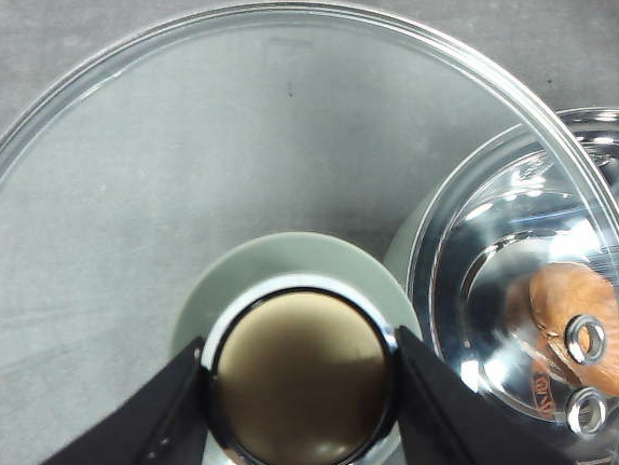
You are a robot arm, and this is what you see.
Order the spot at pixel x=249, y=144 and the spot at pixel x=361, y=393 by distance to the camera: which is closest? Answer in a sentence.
Between the spot at pixel x=249, y=144 and the spot at pixel x=361, y=393, the lens is nearest to the spot at pixel x=361, y=393.
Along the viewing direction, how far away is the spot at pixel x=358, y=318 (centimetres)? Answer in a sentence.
The distance between the lens and the spot at pixel x=358, y=318 is 10.9 centimetres.
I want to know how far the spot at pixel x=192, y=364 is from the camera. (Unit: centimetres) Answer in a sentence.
The spot at pixel x=192, y=364 is at a depth of 10.5 centimetres.
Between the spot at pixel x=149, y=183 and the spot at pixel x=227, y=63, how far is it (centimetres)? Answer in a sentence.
Between the spot at pixel x=227, y=63 and the spot at pixel x=149, y=183, the distance is 13.9 centimetres.
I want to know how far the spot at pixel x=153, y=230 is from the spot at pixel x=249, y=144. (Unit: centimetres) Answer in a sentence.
The spot at pixel x=249, y=144 lies at a distance from the spot at pixel x=153, y=230 of about 11.6 centimetres.
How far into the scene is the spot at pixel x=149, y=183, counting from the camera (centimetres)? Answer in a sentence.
The camera depth at the spot at pixel x=149, y=183 is 44.6 centimetres.
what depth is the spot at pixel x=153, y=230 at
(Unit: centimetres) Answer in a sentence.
The distance from the camera to the spot at pixel x=153, y=230 is 43.6 centimetres.
